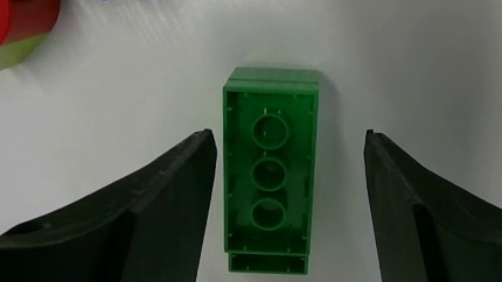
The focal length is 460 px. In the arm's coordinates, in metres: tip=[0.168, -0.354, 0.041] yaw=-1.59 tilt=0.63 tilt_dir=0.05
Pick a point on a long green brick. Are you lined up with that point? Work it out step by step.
Long green brick: pixel (270, 104)
Where the gripper would land if it went straight down: (290, 137)
Gap right in the image ≈ -0.006 m
Gap up in the image ≈ 0.012 m
Image right, in the arm's axes = (cos(yaw), sin(yaw)) = (cos(-1.59), sin(-1.59)) = (-0.019, -1.000)
Image up, in the arm's axes = (-sin(yaw), cos(yaw)) = (1.000, -0.019)
Move = gap right × image right + gap up × image up = -0.006 × (-0.019, -1.000) + 0.012 × (1.000, -0.019) = (0.012, 0.006) m
Target = tip + move = (0.168, -0.354) + (0.012, 0.006) = (0.180, -0.348) m
Distance to move = √(0.012² + 0.006²) = 0.013 m
Lined up (within 0.02 m)? 0.013 < 0.02, so yes
